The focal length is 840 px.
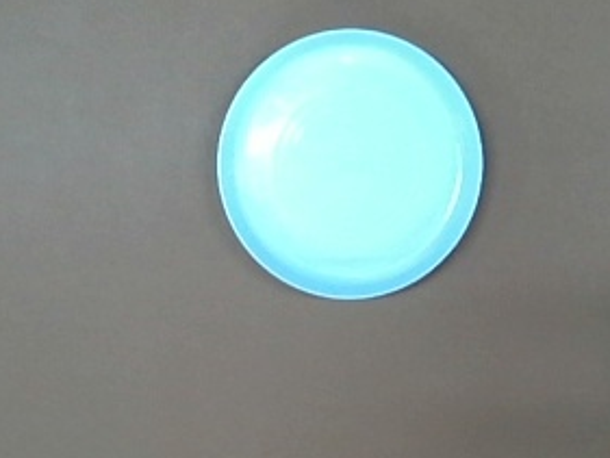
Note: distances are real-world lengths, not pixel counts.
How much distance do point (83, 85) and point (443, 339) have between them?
1.047 feet

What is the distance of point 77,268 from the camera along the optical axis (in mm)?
638

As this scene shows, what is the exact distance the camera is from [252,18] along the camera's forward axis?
61.7 cm

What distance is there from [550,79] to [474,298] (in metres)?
0.162

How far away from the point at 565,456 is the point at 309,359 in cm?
20.7

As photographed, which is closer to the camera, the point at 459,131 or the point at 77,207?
the point at 459,131

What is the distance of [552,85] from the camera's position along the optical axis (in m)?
0.599

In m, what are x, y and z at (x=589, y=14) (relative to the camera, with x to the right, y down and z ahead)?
(0.196, -0.147, 0.594)

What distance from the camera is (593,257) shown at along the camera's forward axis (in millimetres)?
601

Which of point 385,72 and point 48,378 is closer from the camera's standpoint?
point 385,72

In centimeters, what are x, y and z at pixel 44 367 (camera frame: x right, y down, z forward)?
(-19.9, 10.7, 64.4)

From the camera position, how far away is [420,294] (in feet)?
2.016

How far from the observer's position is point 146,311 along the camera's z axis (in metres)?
0.635

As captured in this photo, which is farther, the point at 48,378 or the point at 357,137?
the point at 48,378

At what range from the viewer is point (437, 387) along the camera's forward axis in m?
0.616

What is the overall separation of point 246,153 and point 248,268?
0.083m

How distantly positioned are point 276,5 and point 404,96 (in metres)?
0.110

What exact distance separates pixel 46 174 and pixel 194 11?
0.159m

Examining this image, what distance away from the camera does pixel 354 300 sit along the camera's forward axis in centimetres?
61.8

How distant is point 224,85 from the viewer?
0.621m

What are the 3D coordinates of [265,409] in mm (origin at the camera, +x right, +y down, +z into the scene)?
(-30, 137, 629)
